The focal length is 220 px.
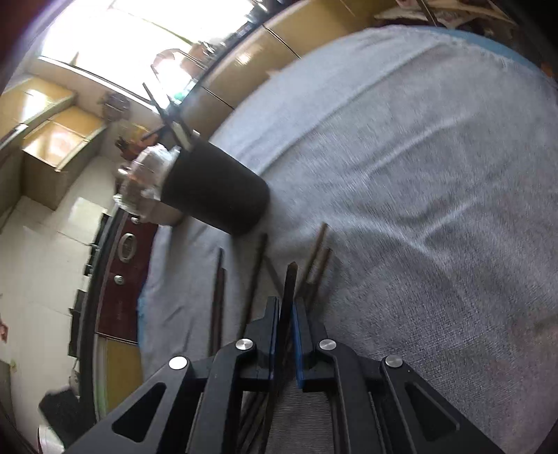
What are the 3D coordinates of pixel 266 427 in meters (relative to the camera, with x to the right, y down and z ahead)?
(-0.012, 0.134, 0.116)

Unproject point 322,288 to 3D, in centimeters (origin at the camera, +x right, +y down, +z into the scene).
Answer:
(2.7, 3.0, 14.5)

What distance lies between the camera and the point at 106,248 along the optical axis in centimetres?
49.6

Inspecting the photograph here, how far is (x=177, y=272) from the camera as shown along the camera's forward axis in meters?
0.348

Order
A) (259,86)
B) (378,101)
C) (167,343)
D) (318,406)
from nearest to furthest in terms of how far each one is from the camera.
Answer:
(318,406) → (378,101) → (167,343) → (259,86)

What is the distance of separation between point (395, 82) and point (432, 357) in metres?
0.248

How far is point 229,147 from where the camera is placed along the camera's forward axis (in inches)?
15.39

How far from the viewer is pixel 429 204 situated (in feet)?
0.359

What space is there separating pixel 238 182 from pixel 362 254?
5.30 inches

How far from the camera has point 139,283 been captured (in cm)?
53.3

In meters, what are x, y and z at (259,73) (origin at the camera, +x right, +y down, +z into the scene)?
(-0.110, -0.820, 0.769)

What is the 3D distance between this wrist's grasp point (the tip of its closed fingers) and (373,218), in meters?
0.082

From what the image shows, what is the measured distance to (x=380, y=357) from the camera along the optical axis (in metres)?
0.101

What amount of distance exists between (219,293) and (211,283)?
0.028m

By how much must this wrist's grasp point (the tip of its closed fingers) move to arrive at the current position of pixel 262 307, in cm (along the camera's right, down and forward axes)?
(-1.9, 1.6, 4.9)

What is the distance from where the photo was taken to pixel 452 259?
9.0cm

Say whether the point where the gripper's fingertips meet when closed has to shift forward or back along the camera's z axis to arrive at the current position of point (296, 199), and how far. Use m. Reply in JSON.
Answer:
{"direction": "forward", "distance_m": 0.066}

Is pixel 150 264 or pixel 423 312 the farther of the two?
pixel 150 264

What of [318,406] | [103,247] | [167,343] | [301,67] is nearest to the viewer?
[318,406]

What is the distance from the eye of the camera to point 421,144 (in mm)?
122

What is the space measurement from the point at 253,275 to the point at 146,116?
1.718 m

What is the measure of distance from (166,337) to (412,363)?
0.357m

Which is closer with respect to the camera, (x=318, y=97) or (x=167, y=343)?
(x=318, y=97)

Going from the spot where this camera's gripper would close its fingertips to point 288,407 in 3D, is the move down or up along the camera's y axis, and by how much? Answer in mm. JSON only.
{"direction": "down", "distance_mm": 80}

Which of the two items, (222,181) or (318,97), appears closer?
(222,181)

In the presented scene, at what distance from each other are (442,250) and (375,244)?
0.145 feet

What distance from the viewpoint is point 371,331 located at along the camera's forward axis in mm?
110
